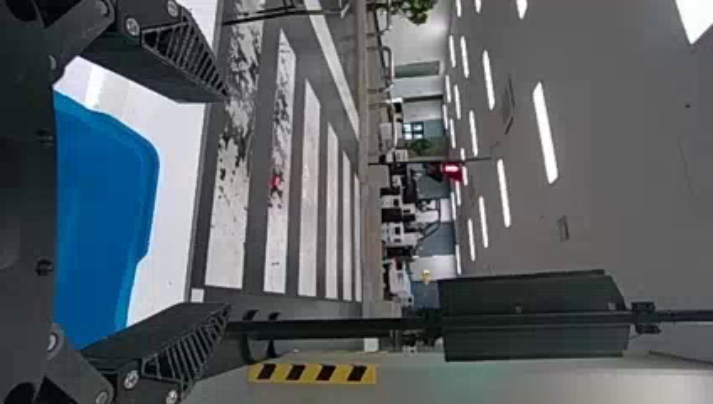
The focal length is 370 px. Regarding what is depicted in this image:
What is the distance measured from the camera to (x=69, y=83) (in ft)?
1.24

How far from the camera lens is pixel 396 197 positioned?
9.42m

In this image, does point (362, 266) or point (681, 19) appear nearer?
point (681, 19)

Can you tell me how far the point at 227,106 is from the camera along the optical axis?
2.20 m

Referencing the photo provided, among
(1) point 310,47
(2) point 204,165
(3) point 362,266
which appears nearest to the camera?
(2) point 204,165

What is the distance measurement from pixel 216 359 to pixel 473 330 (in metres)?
1.33

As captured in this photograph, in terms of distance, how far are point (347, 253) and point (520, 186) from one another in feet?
9.29

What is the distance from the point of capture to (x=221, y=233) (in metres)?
2.04

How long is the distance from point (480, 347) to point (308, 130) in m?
2.85

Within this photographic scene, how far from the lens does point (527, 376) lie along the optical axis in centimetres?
196.1

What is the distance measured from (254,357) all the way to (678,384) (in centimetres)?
231.6

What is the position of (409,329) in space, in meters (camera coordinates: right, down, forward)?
(0.189, 0.517, 1.464)

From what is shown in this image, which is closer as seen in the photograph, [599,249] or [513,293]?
[513,293]

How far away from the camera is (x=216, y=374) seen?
6.208 ft

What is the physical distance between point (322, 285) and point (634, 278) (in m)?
2.81

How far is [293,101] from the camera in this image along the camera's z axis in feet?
11.05

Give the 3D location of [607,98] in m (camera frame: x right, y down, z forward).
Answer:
(2.035, -0.845, 3.000)

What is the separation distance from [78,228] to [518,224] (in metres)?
6.14

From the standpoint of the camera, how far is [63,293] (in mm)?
339

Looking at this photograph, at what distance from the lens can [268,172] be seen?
2725mm

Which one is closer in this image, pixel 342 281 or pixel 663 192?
pixel 663 192

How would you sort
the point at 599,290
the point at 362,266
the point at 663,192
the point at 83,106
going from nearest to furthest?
the point at 83,106, the point at 599,290, the point at 663,192, the point at 362,266

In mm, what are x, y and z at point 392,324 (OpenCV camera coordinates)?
(124, 503, 1485)
